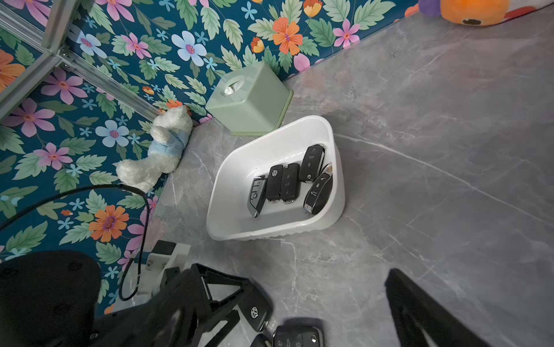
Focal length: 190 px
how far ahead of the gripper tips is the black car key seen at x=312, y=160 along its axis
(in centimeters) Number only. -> 23.0
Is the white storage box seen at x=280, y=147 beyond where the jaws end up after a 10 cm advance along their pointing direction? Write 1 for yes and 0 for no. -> 1
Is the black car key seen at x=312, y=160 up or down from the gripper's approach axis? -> down
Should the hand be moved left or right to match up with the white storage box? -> left
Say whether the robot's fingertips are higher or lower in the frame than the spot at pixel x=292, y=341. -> higher
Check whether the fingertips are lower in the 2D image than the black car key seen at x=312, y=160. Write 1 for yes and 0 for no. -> 1
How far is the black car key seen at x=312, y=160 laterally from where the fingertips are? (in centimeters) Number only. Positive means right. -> +4.3
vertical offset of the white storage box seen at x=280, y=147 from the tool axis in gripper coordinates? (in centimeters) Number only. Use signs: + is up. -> -4.0
